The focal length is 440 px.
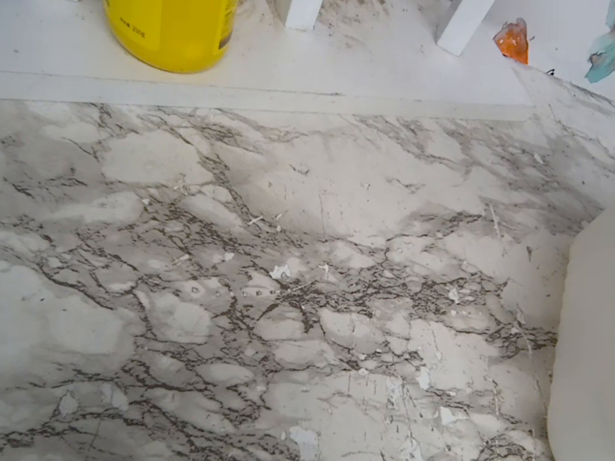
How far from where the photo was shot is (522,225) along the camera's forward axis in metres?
0.348

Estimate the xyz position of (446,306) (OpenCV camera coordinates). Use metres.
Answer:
(0.089, 0.046, 0.276)

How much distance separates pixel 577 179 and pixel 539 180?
5.4 centimetres

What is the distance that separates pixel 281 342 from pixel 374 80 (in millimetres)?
214

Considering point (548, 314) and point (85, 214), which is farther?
point (548, 314)

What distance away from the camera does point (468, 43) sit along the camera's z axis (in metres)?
0.440

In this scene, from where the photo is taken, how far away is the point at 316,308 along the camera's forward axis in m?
0.243

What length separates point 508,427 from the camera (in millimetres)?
243

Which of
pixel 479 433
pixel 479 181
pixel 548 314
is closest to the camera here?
pixel 479 433

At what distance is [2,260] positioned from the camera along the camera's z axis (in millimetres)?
203

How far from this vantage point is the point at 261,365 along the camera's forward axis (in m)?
0.214

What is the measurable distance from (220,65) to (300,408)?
0.678ft

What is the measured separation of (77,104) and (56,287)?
108 mm

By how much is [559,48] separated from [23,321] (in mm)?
579

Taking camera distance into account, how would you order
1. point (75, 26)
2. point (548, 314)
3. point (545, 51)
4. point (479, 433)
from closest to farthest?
point (479, 433) < point (75, 26) < point (548, 314) < point (545, 51)

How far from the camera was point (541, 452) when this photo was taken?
24.1 cm

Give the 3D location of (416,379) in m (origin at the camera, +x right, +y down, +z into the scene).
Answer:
(0.062, 0.079, 0.240)

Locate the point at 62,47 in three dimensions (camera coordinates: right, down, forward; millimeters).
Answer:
(-133, -92, 263)

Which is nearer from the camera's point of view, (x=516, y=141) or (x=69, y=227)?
(x=69, y=227)

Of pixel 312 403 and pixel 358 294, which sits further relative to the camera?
pixel 358 294

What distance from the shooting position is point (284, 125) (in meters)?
0.312

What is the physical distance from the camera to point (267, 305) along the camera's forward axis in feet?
0.766

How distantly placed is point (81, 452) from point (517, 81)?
1.468 feet
